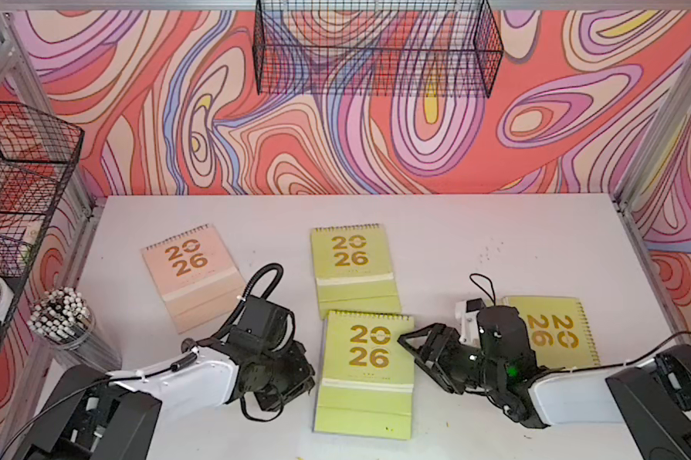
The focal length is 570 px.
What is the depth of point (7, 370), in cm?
98.4
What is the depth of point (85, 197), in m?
1.226
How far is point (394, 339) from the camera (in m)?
0.957
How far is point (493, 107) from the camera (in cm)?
110.4
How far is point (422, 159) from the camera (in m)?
1.196
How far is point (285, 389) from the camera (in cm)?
83.3
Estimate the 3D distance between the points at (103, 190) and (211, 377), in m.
0.779
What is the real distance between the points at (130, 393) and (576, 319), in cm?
81.0
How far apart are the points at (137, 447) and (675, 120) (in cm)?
110.9
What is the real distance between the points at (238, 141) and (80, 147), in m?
0.346
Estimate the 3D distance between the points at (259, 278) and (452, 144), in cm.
58.3
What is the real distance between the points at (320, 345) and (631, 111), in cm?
75.4
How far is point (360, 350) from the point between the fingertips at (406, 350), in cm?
7.6
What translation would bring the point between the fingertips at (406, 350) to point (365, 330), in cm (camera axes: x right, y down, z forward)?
-6.7, -2.9, 2.4
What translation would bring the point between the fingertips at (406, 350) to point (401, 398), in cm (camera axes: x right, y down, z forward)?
-1.3, 7.2, -3.8
